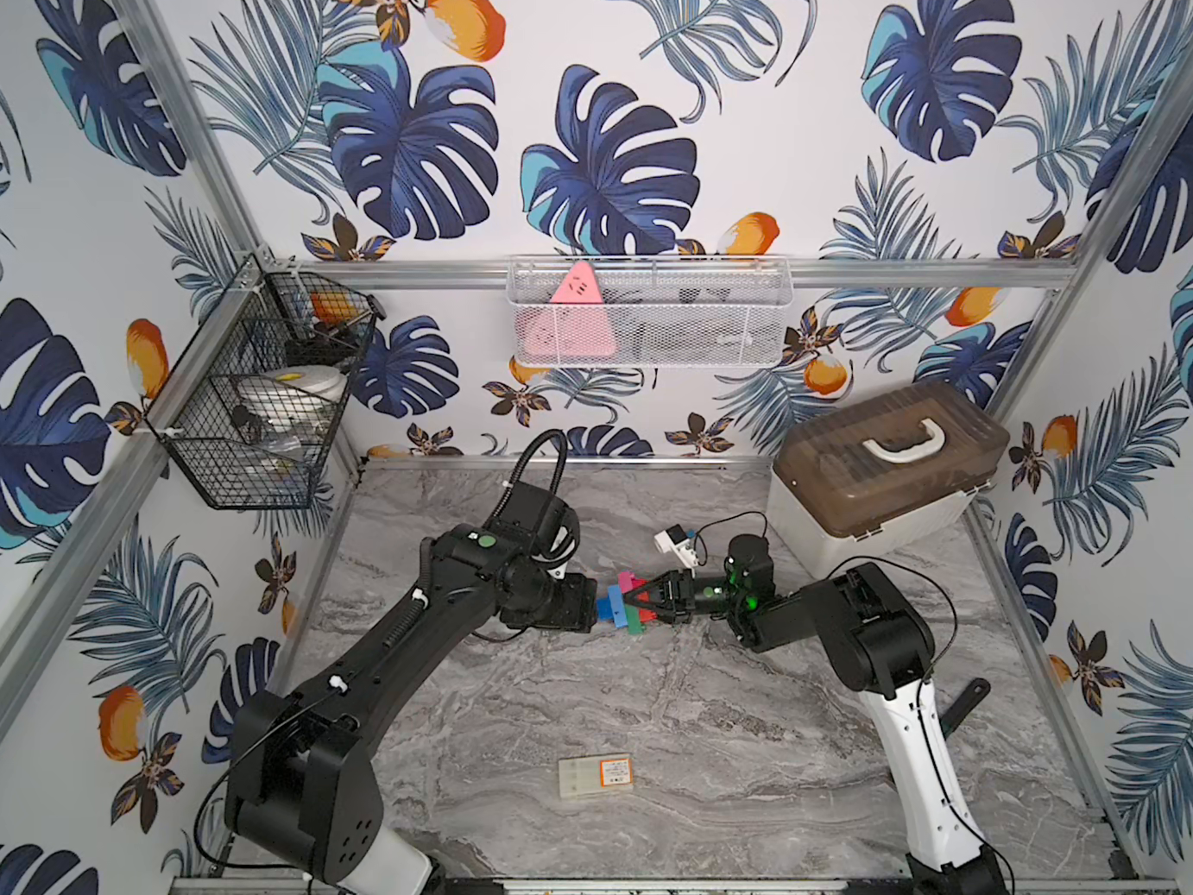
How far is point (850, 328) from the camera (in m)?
1.054
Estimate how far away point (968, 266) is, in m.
0.964
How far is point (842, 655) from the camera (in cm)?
67.3
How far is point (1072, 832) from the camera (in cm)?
82.9
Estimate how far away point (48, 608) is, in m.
0.572
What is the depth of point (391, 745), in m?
0.897
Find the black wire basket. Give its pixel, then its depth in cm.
(249, 408), 84.3 cm
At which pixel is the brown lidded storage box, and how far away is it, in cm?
(924, 446), 96.6 cm
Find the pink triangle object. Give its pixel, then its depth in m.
(577, 322), 0.919 m
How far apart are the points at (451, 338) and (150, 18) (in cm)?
49.5
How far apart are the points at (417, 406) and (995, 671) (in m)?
1.061
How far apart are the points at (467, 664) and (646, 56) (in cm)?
83.0
